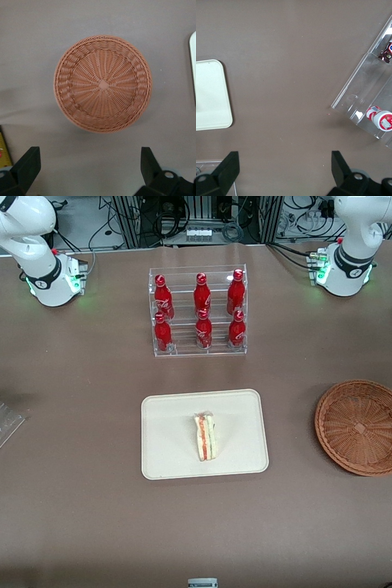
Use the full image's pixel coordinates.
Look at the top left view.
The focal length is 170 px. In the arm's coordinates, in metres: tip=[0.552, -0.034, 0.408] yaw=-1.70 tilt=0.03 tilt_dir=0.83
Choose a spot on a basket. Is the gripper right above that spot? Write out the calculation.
Basket: pixel (102, 83)
Spot straight below the gripper: (103, 92)
Offset right in the image ≈ -0.002 m
Offset up in the image ≈ 0.030 m
Image right, in the arm's axes = (cos(yaw), sin(yaw)) = (cos(-1.70), sin(-1.70)) = (-0.129, -0.992)
Image up, in the arm's axes = (-sin(yaw), cos(yaw)) = (0.992, -0.129)
Move = offset right × image right + offset up × image up = -0.002 × (-0.129, -0.992) + 0.030 × (0.992, -0.129) = (0.030, -0.002) m
New position = tip + move = (0.552, -0.034) + (0.030, -0.002) = (0.582, -0.036) m
Length of the move = √(0.030² + (-0.002)²) = 0.030 m
Lined up (within 0.02 m)? 0.030 ≥ 0.02, so no
